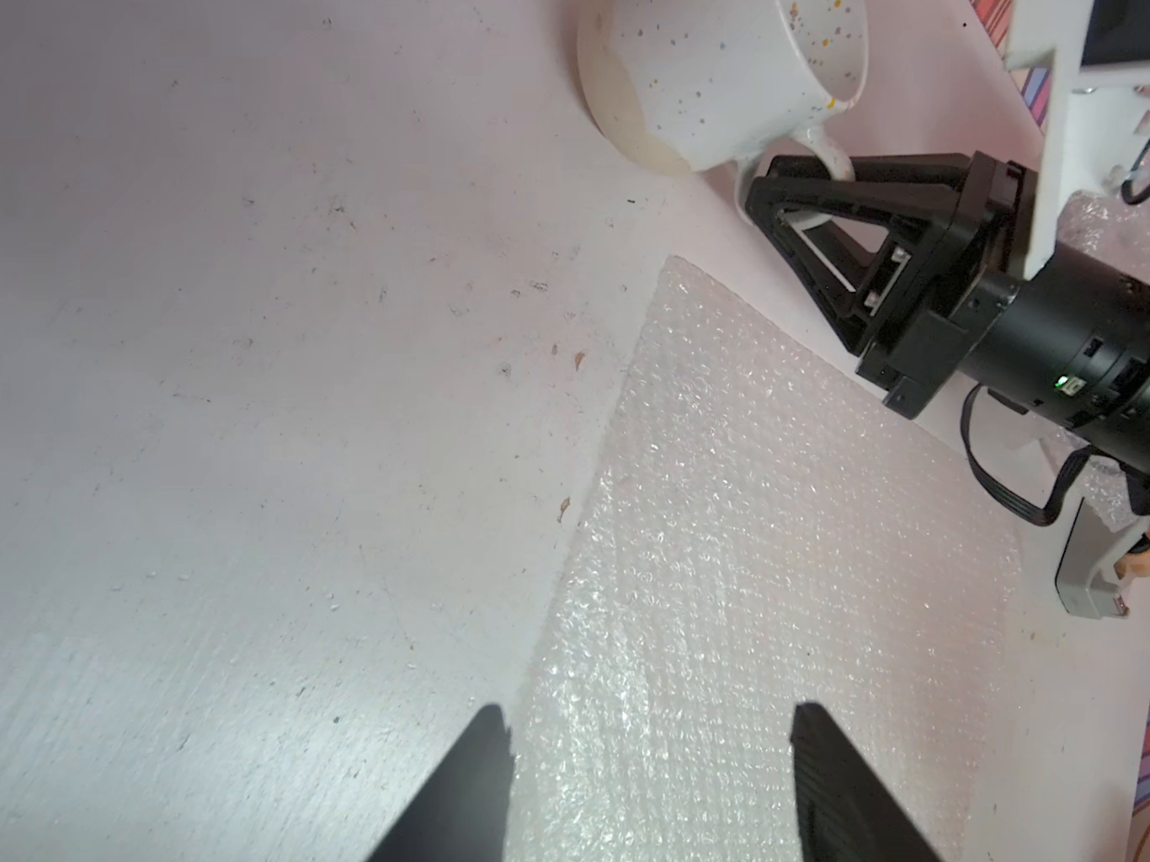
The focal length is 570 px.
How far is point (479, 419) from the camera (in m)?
0.232
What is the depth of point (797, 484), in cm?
33.2
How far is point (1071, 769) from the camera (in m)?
0.533
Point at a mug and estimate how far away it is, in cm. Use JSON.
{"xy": [720, 55], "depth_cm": 20.7}
